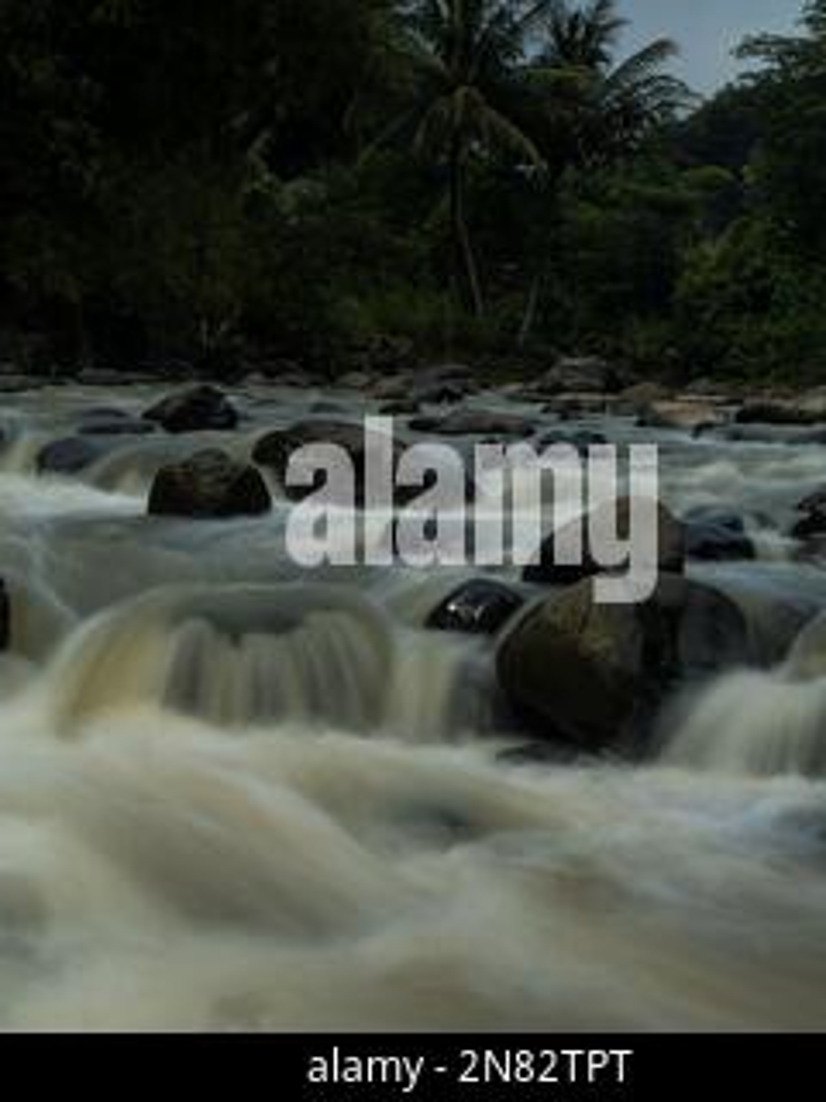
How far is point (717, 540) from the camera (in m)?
9.05
